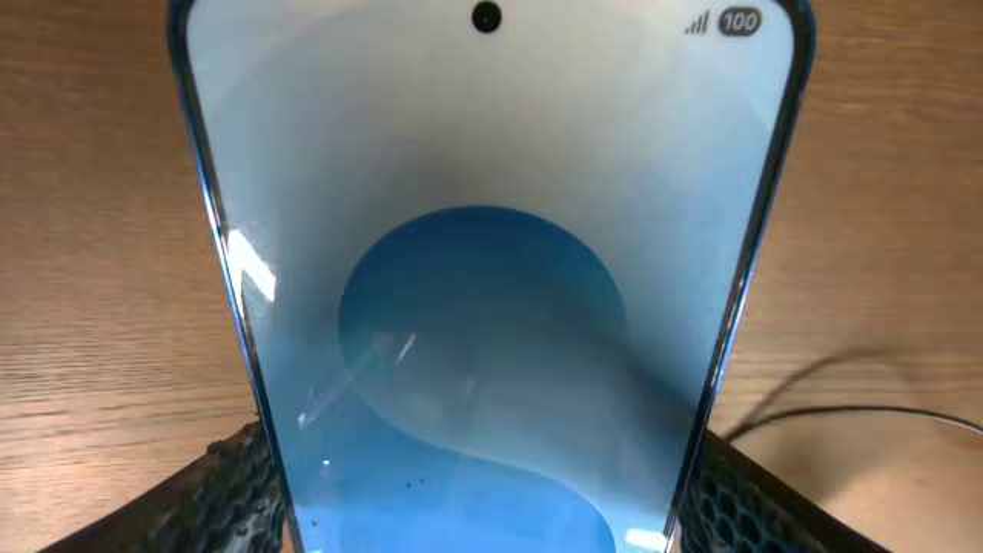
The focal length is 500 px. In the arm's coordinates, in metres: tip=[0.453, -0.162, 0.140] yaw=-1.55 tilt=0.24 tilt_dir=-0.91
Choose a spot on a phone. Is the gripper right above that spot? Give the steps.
Phone: pixel (489, 166)
Going straight down, the gripper lands at: (487, 453)
Gap right in the image ≈ -0.004 m
Gap up in the image ≈ 0.055 m
Image right, in the arm's axes = (cos(yaw), sin(yaw)) = (cos(-1.55), sin(-1.55)) = (0.021, -1.000)
Image up, in the arm's axes = (-sin(yaw), cos(yaw)) = (1.000, 0.021)
Move = gap right × image right + gap up × image up = -0.004 × (0.021, -1.000) + 0.055 × (1.000, 0.021) = (0.055, 0.005) m
New position = tip + move = (0.453, -0.162) + (0.055, 0.005) = (0.508, -0.157) m
Distance to move = √(0.055² + 0.005²) = 0.055 m
Lined up (within 0.02 m)? 0.055 ≥ 0.02, so no
